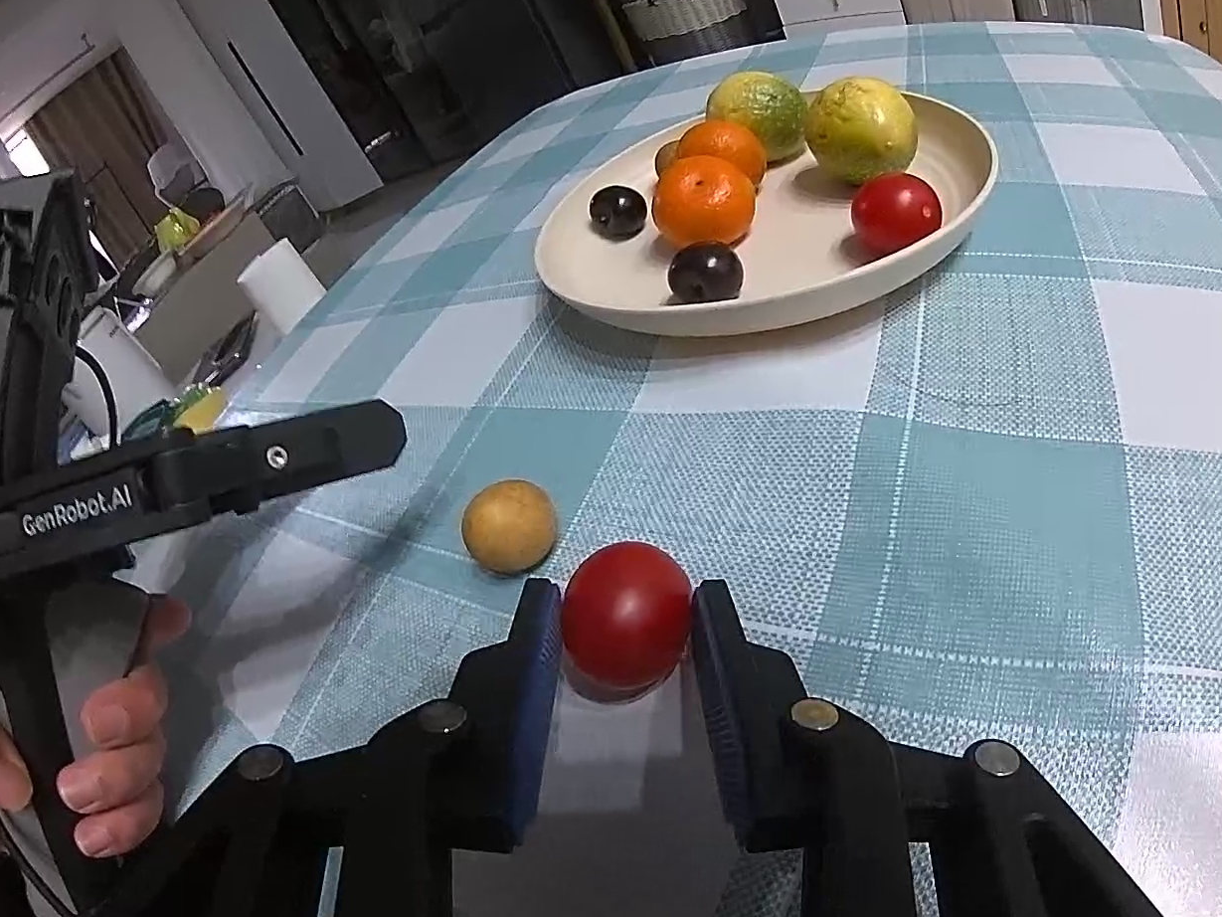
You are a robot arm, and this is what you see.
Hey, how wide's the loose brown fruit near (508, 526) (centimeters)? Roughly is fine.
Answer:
It measures about 3 cm.
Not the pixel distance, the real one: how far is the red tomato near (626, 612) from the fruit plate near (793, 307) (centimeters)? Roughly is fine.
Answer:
It comes to 10 cm.
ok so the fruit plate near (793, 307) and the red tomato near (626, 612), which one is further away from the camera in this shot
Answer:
I'd go with the fruit plate.
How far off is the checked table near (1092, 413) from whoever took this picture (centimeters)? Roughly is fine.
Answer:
Its depth is about 13 cm.
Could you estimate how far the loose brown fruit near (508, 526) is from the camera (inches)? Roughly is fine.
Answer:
Close to 6 in.
